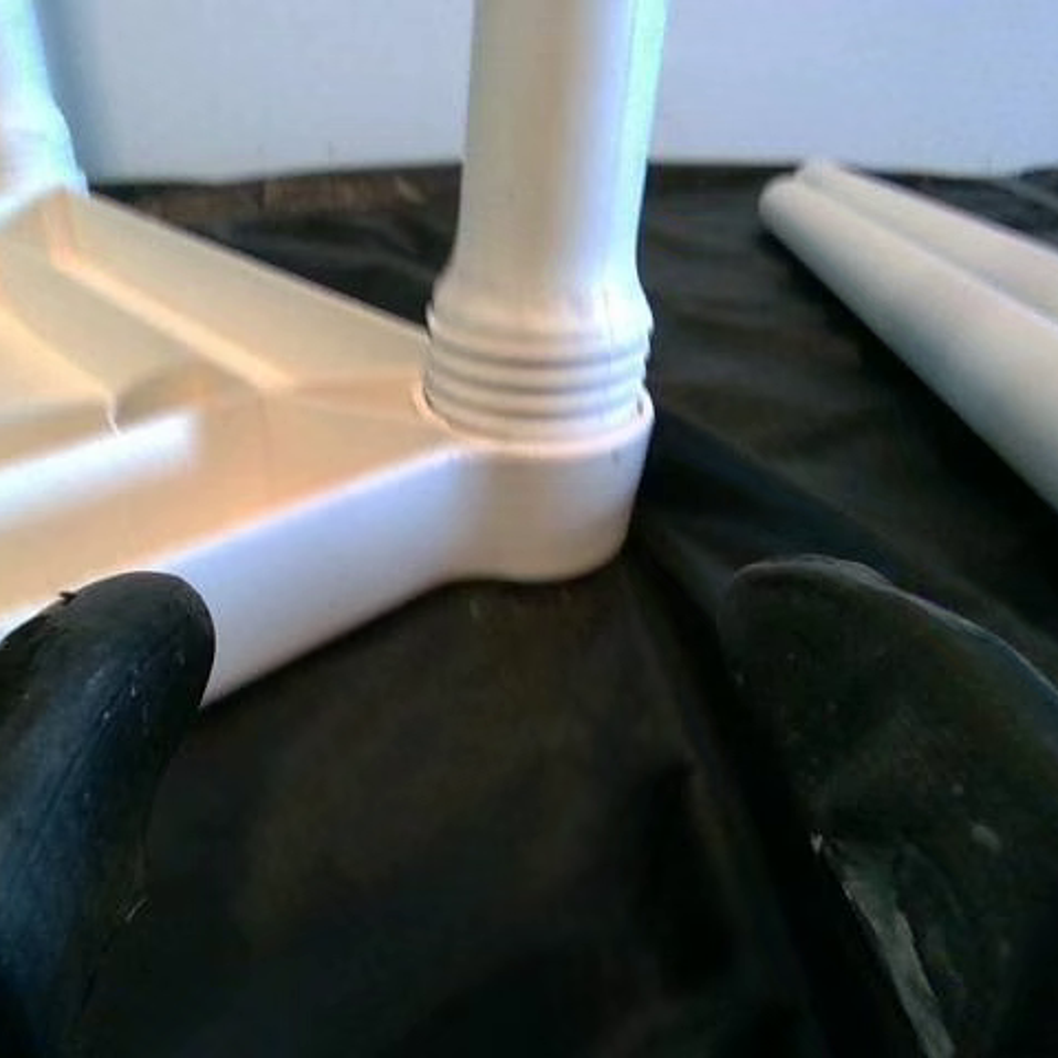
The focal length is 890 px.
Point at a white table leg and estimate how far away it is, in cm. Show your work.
Pixel: (554, 155)
Edges: (459, 210), (637, 221)
Span in the image = sqrt((637 - 459)**2 + (221 - 210)**2) = 178 px
Real span ~ 3.6 cm
Depth = focal length * real span / span in the image = 890 * 3.6 / 178 = 18.0 cm
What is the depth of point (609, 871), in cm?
14.4
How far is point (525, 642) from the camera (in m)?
0.193
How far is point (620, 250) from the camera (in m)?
0.182
